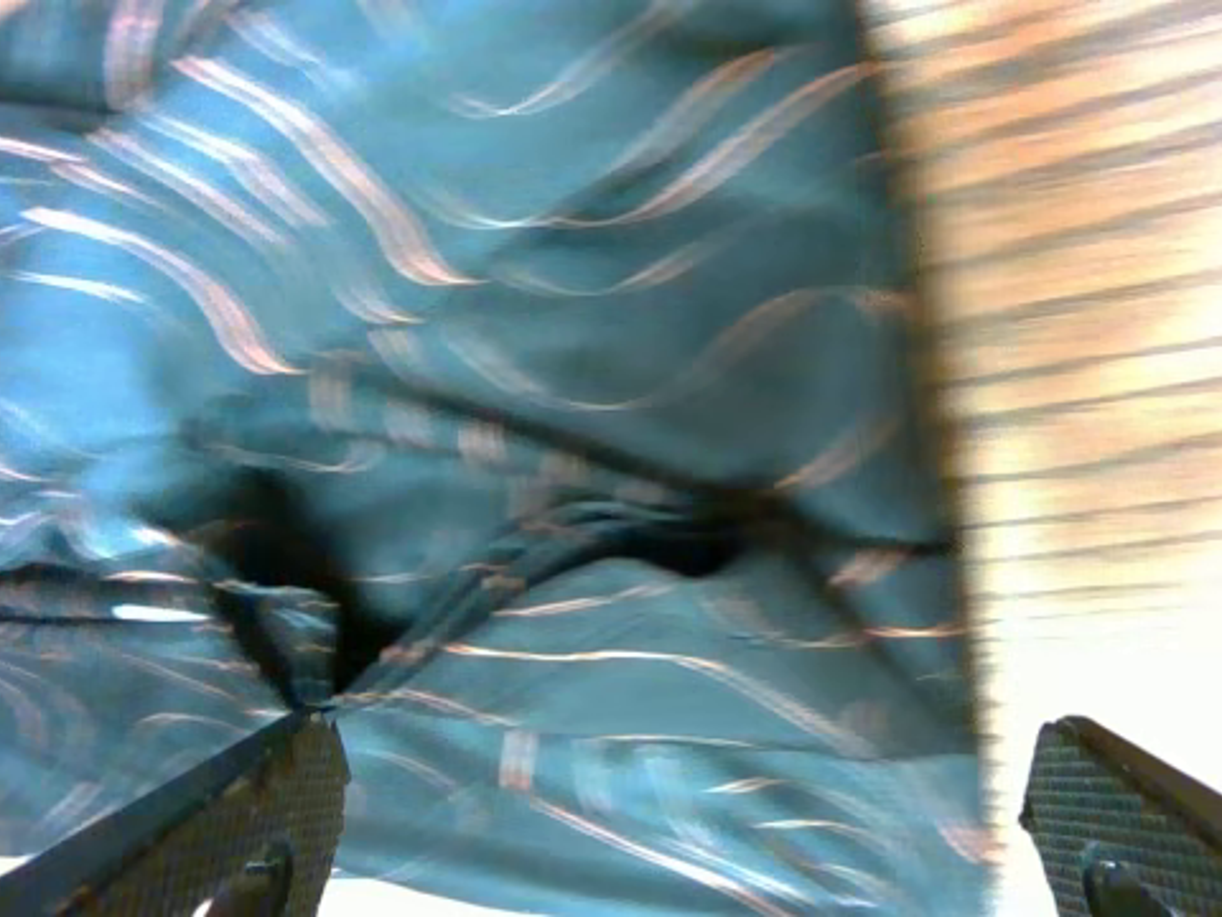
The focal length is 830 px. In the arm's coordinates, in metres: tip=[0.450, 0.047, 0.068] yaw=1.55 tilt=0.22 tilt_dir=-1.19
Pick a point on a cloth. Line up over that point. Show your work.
Cloth: pixel (395, 345)
Spot straight below the gripper: (764, 456)
Error right in the picture ≈ -0.074 m
Error up in the picture ≈ 0.016 m
Picture right, in the arm's axes = (cos(yaw), sin(yaw)) = (cos(1.55), sin(1.55)) = (0.021, 1.000)
Picture up, in the arm's axes = (-sin(yaw), cos(yaw)) = (-1.000, 0.021)
Move = error right * picture right + error up * picture up = -0.074 * (0.021, 1.000) + 0.016 * (-1.000, 0.021) = (-0.018, -0.074) m
New position = tip + move = (0.450, 0.047) + (-0.018, -0.074) = (0.432, -0.027) m
Length of the move = sqrt((-0.018)^2 + (-0.074)^2) = 0.076 m
Lined up before the move (within 0.02 m)? 0.076 >= 0.02, so no
